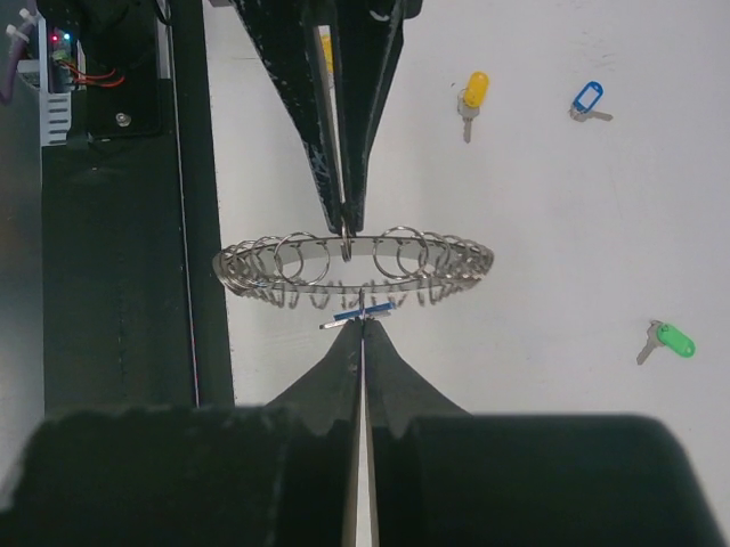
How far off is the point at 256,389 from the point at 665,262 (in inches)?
18.52

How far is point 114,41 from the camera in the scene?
16.34 inches

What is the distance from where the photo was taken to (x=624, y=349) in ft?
1.572

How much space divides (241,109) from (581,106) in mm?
390

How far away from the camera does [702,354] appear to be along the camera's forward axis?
0.489 meters

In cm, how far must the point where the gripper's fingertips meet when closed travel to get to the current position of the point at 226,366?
31.5

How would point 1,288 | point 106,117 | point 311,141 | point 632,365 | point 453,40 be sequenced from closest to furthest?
point 311,141 → point 1,288 → point 106,117 → point 632,365 → point 453,40

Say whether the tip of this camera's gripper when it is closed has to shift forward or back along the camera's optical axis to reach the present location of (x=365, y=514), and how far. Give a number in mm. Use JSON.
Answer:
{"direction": "back", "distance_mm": 43}

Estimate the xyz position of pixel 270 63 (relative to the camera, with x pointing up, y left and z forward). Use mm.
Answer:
(61, 27, 124)

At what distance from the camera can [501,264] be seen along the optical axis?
47.8 centimetres

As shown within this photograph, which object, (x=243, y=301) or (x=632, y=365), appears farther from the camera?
(x=632, y=365)

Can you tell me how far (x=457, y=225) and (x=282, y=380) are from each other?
24.3 centimetres

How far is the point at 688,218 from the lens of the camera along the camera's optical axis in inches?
20.34

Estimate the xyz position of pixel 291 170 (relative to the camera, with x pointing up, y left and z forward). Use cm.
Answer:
(11.5, 7.9, 46.7)

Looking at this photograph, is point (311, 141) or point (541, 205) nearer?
point (311, 141)

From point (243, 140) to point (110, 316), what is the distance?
8.62 inches

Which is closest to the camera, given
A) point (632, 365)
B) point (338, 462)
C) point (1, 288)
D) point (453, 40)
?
point (338, 462)

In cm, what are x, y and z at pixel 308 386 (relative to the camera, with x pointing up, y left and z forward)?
(-2.2, 1.2, 9.0)

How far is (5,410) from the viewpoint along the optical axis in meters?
0.395

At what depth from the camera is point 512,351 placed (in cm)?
46.3

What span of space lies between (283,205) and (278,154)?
0.057 metres

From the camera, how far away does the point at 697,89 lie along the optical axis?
0.549 m

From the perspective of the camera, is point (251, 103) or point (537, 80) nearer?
point (251, 103)

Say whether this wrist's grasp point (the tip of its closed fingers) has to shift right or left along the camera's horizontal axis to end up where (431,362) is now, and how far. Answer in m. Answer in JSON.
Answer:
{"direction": "right", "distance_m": 0.068}

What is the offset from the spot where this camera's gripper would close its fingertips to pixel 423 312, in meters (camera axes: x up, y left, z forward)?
(-0.017, -0.060, 0.310)

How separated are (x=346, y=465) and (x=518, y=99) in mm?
551

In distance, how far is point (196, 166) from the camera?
1.500 ft
